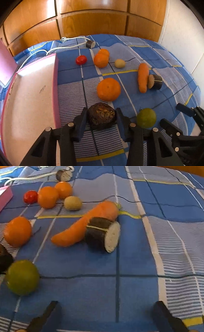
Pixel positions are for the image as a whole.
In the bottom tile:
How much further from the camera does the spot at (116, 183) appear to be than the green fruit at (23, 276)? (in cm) 17.1
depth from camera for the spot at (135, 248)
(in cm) 16.3
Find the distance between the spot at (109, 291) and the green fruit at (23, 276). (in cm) 7.6
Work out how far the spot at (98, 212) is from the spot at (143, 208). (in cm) 8.6
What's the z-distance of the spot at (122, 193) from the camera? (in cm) 25.8
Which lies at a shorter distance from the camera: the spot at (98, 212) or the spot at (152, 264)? spot at (152, 264)
